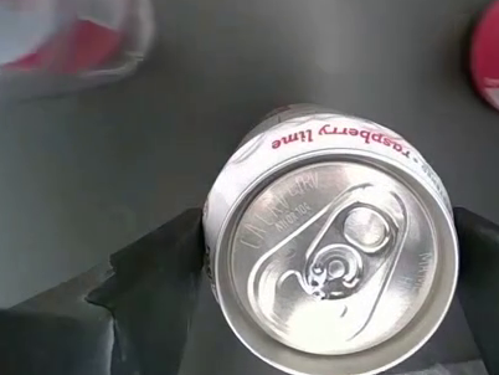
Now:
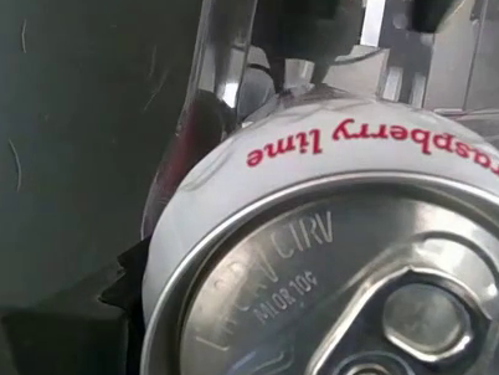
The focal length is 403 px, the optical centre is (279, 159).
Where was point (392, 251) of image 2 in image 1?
moved
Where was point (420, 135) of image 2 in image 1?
moved
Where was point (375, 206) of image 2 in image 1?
moved
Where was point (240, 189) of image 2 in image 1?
moved
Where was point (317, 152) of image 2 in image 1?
moved
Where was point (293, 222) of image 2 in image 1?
moved
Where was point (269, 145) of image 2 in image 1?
moved
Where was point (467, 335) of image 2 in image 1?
moved
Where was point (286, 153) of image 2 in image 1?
moved
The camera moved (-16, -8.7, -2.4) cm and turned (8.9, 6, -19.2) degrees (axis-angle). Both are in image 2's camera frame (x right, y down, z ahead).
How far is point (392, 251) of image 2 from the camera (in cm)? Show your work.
Same point in image 1: it moved, so can't triangulate
Estimated depth ≈ 6.2 cm
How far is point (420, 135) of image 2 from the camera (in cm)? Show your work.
Same point in image 1: it moved, so can't triangulate
Estimated depth ≈ 6.7 cm
